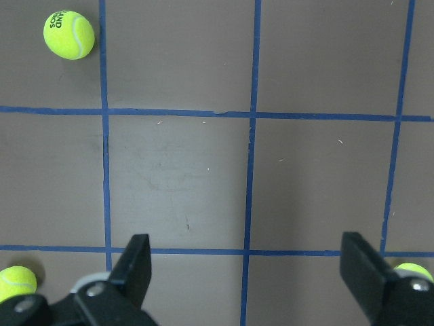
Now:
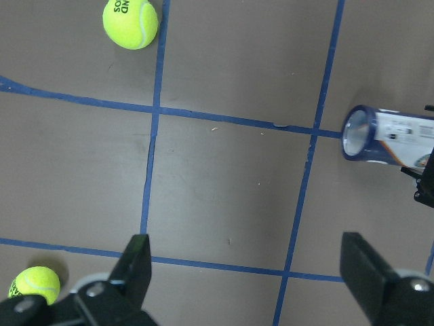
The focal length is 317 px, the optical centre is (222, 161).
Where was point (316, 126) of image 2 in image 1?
[253, 109]
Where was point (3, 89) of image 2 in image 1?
out of view
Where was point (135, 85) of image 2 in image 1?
[84, 91]
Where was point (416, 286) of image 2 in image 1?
on the gripper
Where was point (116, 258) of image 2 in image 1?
[87, 252]
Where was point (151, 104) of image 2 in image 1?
[100, 107]
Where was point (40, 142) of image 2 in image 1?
[6, 153]
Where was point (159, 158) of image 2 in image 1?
[113, 155]
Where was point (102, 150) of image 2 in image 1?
[61, 153]
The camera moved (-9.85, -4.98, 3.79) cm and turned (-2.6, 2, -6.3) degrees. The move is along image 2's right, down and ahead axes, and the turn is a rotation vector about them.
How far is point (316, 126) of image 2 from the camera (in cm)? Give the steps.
Match in image 1: (253, 109)
Lens distortion: small
With the camera's turn undone = (253, 109) rotated by (2.6, -2, 6.3) degrees = (248, 97)
Shift in x = 248 − 316 = -68 px
Pixels from centre = 248 − 222 = 26 px
Depth = (focal length × move right − pixels from centre × move ahead) ÷ shift = (317 × (-9.85) − 26 × 3.79) ÷ (-68) = (-3122.45 − 98.54) ÷ (-68) = -3220.99 ÷ (-68) = 47.4 cm
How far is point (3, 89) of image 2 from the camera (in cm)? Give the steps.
Match in image 1: out of view, so can't triangulate
Depth ≈ 44.8 cm
